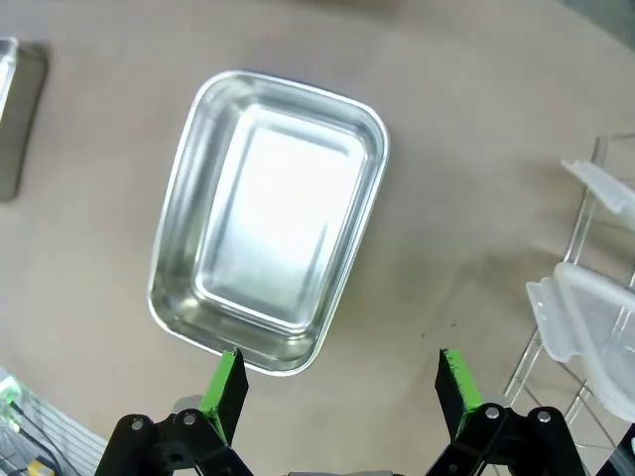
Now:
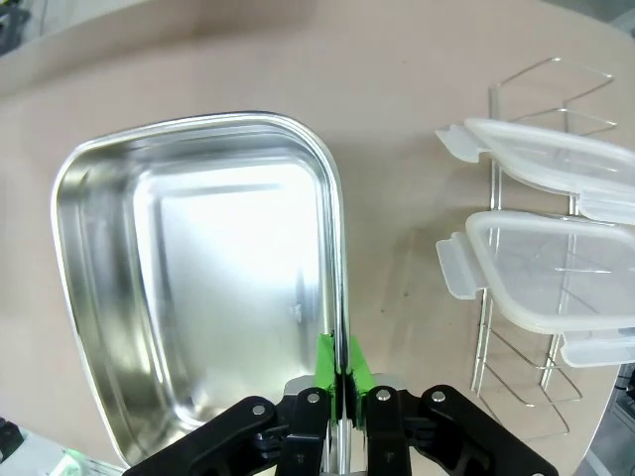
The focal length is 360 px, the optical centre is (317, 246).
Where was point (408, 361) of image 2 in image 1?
[427, 395]
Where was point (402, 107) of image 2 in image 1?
[515, 122]
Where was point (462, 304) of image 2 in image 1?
[504, 352]
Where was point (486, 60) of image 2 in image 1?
[604, 108]
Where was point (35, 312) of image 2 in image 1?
[22, 216]
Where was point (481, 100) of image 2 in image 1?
[590, 146]
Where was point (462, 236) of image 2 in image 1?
[553, 285]
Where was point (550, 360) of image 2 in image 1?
hidden
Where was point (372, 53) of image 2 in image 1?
[500, 53]
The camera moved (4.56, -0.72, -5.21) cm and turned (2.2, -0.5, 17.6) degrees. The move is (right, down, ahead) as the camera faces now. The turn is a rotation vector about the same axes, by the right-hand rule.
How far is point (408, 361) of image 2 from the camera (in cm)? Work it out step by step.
In image 1: (427, 395)
Lens distortion: too large to triangulate
Estimated depth: about 32.8 cm
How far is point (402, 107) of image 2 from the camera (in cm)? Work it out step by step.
In image 1: (515, 122)
Lens distortion: too large to triangulate
Estimated depth: about 29.1 cm
